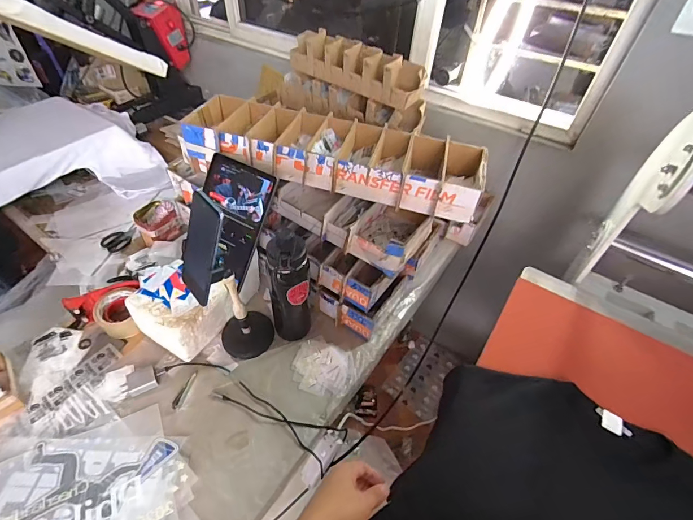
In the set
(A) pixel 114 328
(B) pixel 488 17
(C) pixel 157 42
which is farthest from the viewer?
(C) pixel 157 42

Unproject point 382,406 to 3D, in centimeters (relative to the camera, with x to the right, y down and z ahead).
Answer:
(15.3, 62.0, 157.6)

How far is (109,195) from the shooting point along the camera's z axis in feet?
3.870

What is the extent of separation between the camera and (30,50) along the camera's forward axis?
1652mm

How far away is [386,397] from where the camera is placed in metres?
1.597

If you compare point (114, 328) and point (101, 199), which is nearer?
point (114, 328)

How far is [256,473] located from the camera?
2.057 feet

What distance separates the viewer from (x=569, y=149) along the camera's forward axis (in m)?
0.921

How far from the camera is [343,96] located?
3.042 ft

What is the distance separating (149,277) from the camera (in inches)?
29.93

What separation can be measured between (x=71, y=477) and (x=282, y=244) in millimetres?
527

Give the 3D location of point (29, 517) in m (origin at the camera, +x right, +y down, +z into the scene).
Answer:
(-0.495, 0.400, 0.563)

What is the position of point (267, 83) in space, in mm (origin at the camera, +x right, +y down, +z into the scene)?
(-281, -628, 1263)

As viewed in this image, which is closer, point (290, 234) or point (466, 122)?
point (290, 234)

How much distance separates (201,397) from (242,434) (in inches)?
4.54

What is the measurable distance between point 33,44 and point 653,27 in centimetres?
234.0

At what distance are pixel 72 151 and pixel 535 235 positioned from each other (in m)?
1.515

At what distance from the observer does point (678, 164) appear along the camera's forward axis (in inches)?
20.70

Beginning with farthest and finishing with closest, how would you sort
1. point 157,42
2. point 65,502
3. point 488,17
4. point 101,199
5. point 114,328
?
point 157,42
point 101,199
point 488,17
point 114,328
point 65,502

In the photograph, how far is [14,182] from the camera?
1.089 meters

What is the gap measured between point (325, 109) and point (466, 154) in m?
0.392

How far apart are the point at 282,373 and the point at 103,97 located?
1727 mm

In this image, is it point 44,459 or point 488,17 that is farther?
point 488,17
